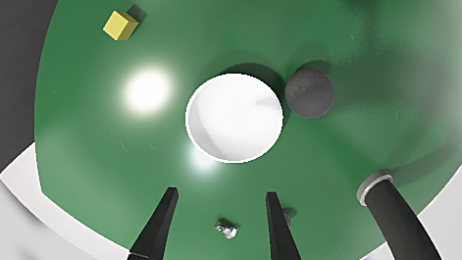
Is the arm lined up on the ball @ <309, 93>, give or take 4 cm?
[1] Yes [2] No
2
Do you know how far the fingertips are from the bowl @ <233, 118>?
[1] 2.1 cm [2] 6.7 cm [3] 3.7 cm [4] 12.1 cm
4
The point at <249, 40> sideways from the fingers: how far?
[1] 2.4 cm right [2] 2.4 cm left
1
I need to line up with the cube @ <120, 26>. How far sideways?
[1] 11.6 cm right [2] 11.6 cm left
2
